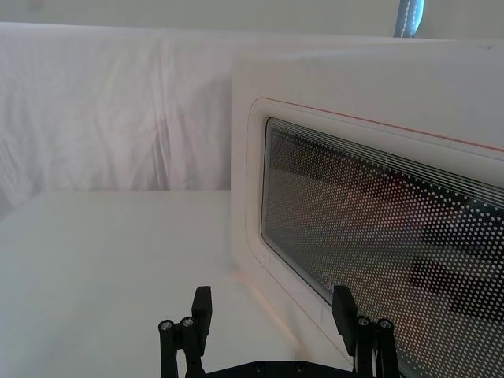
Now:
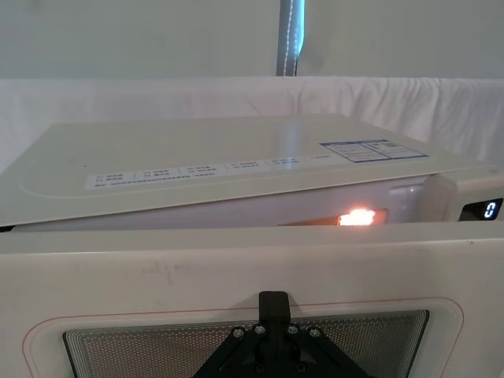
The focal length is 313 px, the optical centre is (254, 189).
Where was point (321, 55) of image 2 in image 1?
[438, 33]
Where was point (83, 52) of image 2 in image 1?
[238, 25]
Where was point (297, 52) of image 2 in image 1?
[414, 29]
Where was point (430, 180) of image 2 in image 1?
out of view
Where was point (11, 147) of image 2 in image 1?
[200, 77]
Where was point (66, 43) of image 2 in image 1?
[228, 18]
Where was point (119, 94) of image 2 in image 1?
[275, 42]
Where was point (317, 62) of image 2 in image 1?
[433, 40]
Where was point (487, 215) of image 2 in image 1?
out of view
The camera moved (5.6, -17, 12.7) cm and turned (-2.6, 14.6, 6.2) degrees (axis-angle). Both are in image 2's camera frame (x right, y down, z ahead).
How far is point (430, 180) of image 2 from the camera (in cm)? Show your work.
Match in image 1: out of view, so can't triangulate
Depth by eye ~ 27.4 cm
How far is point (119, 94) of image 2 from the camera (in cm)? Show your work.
Match in image 1: (275, 42)
Lens distortion: small
With the camera's turn undone = (275, 42) rotated by (2.6, -14.6, -6.2) degrees = (176, 24)
Parallax in y = 24 - 94 = -70 px
Pixels from centre = 24 - 189 = -165 px
Depth = (focal length * move down - pixels from centre * move ahead) / parallax = (313 * (-17) - (-165) * 12.7) / (-70) = (-5321 - (-2095.5)) / (-70) = -3225.5 / (-70) = 46.1 cm
